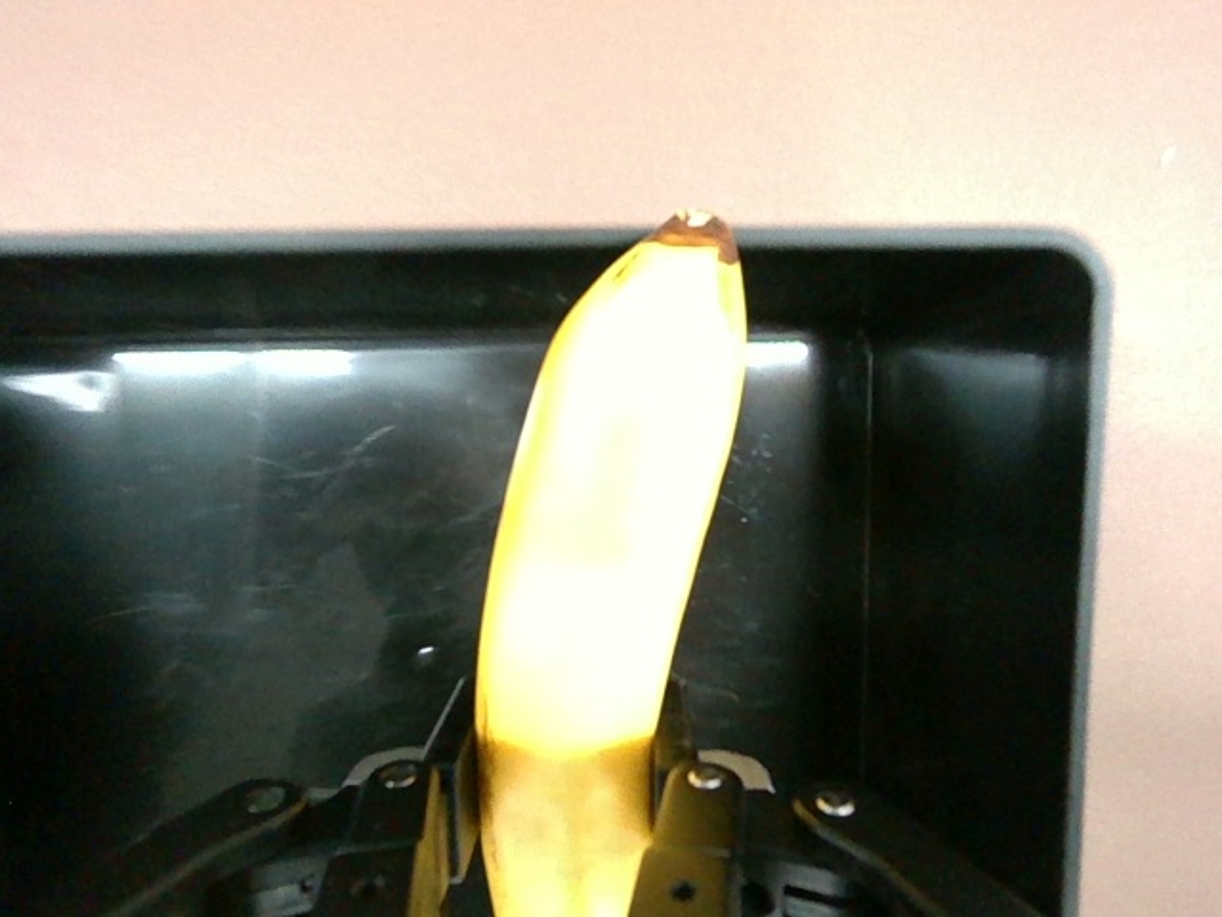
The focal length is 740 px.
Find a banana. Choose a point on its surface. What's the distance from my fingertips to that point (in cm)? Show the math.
Where the fingertips would meet: pixel (570, 746), depth ≈ 16.4 cm
Banana: pixel (621, 457), depth ≈ 11.8 cm
Forward = object depth − fingertip depth = 11.8 − 16.4 = -4.6 cm
Right of the fingertips ≈ 1.1 cm
Down from the fingertips ≈ -6.4 cm
Distance = √(forward² + right² + down²) = √((-4.6)² + 1.1² + (-6.4)²) = 8.0 cm
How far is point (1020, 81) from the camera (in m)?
0.236
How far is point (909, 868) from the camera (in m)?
0.096
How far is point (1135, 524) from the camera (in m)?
0.252
